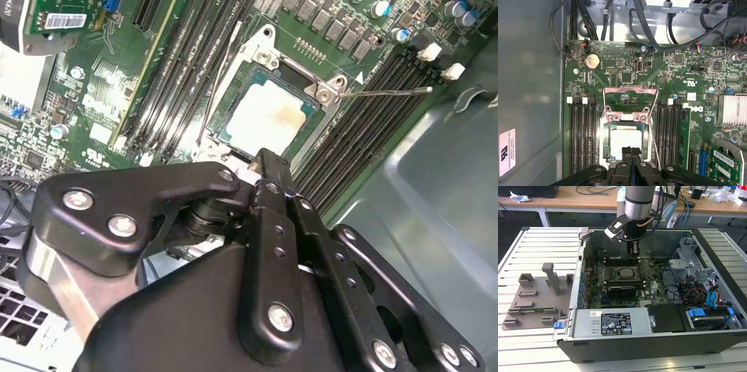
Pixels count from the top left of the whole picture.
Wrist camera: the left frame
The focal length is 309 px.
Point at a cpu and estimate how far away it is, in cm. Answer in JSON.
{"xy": [268, 116], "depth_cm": 20.6}
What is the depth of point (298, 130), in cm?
21.2
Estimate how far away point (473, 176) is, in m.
0.16
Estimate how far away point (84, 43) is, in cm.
19.2
